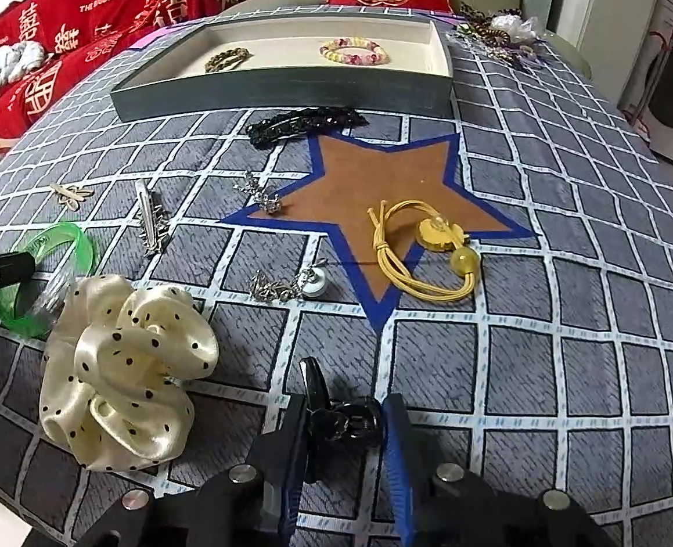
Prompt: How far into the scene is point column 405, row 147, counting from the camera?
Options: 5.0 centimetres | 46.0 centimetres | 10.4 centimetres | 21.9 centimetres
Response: 21.9 centimetres

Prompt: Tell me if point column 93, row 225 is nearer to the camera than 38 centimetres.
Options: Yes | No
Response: Yes

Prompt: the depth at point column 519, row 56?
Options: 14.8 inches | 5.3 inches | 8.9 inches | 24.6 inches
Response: 14.8 inches

